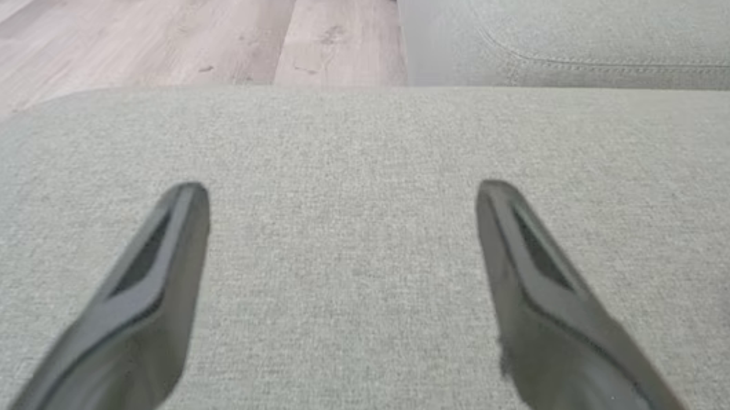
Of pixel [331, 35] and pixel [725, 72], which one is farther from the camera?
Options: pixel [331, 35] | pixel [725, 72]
pixel [331, 35]
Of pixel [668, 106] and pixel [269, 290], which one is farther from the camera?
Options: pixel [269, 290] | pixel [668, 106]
pixel [668, 106]
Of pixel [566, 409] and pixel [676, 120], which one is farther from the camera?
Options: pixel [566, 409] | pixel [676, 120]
pixel [676, 120]
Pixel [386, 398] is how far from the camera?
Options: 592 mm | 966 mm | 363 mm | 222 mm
222 mm
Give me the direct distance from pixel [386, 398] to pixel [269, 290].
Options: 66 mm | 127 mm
66 mm
